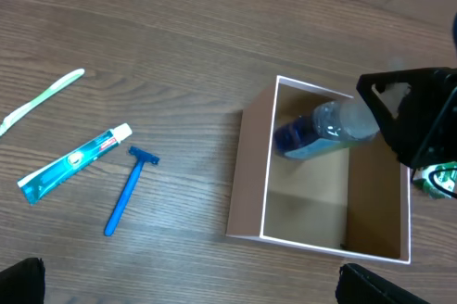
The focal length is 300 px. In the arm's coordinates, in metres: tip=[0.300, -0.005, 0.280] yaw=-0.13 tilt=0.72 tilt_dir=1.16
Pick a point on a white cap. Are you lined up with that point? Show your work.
White cap: pixel (122, 131)
Spot straight below the gripper: (134, 246)
Gap right in the image ≈ -0.023 m
Gap up in the image ≈ 0.139 m
Image right, in the arm's axes = (cos(yaw), sin(yaw)) = (cos(-0.13), sin(-0.13)) = (0.992, -0.130)
Image up, in the arm's axes = (-sin(yaw), cos(yaw)) = (0.130, 0.992)
Move = gap right · image right + gap up · image up = -0.023 · (0.992, -0.130) + 0.139 · (0.130, 0.992) = (-0.005, 0.141) m
New position = tip + move = (0.300, -0.005) + (-0.005, 0.141) = (0.295, 0.136) m
Distance to move = √((-0.005)² + 0.141²) = 0.141 m
Lined up (within 0.02 m)? 0.141 ≥ 0.02, so no
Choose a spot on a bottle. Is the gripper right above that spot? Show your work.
Bottle: pixel (338, 126)
Spot straight below the gripper: (134, 246)
Gap right in the image ≈ 0.196 m
Gap up in the image ≈ 0.127 m
Image right, in the arm's axes = (cos(yaw), sin(yaw)) = (cos(-0.13), sin(-0.13)) = (0.992, -0.130)
Image up, in the arm's axes = (-sin(yaw), cos(yaw)) = (0.130, 0.992)
Move = gap right · image right + gap up · image up = 0.196 · (0.992, -0.130) + 0.127 · (0.130, 0.992) = (0.211, 0.101) m
New position = tip + move = (0.300, -0.005) + (0.211, 0.101) = (0.511, 0.096) m
Distance to move = √(0.211² + 0.101²) = 0.234 m
Lined up (within 0.02 m)? 0.234 ≥ 0.02, so no
